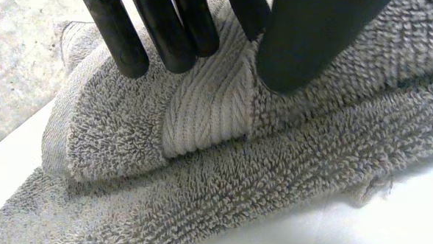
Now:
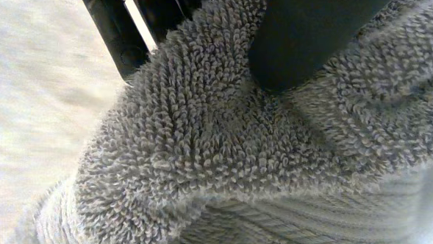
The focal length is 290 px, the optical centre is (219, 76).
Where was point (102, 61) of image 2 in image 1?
out of view
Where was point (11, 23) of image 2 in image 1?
out of view
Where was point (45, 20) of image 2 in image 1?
out of view
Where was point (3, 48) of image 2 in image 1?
out of view
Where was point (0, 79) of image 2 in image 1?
out of view
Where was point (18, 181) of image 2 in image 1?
out of view
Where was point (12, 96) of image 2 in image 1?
out of view
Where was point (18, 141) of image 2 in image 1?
out of view
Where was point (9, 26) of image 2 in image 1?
out of view
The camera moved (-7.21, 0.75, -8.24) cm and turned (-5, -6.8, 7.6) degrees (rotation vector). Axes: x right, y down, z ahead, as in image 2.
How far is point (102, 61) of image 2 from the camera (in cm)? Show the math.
Match in image 1: out of view, so can't triangulate
Depth by eye ≈ 60.1 cm
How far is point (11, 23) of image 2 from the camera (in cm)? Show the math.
Match in image 1: out of view, so can't triangulate
Depth by eye ≈ 50.7 cm
